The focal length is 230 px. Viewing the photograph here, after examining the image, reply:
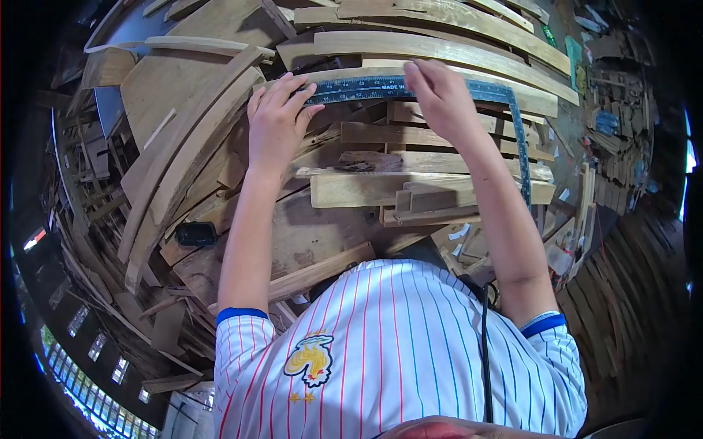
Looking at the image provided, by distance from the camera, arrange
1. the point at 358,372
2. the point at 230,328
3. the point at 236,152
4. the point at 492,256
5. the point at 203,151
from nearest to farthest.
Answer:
the point at 358,372
the point at 230,328
the point at 492,256
the point at 203,151
the point at 236,152

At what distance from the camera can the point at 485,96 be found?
0.324 metres

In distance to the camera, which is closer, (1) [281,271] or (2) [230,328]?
(2) [230,328]

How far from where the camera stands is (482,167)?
239 millimetres

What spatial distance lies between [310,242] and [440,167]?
304 mm

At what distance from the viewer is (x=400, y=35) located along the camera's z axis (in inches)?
10.94

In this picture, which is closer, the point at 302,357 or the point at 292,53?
the point at 302,357

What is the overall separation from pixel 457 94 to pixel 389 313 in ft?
0.895

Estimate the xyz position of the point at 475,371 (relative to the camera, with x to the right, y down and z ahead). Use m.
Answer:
(0.113, 0.143, 0.161)

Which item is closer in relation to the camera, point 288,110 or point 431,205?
point 288,110

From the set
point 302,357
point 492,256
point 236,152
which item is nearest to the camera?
point 302,357

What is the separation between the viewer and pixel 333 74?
0.303 metres

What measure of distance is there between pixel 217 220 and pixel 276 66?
344 mm

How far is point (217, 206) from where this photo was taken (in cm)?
41.9

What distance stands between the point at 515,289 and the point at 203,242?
1.970ft

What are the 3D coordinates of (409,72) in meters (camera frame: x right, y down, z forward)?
(0.065, -0.190, 0.233)

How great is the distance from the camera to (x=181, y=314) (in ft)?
4.238

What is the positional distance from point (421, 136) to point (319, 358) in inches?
14.56

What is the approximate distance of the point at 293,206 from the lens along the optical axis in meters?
0.435

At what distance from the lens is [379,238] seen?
0.494 m

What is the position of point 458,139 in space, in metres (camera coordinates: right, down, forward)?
(0.120, -0.100, 0.236)

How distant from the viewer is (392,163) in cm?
37.6

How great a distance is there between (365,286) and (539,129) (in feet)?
6.273
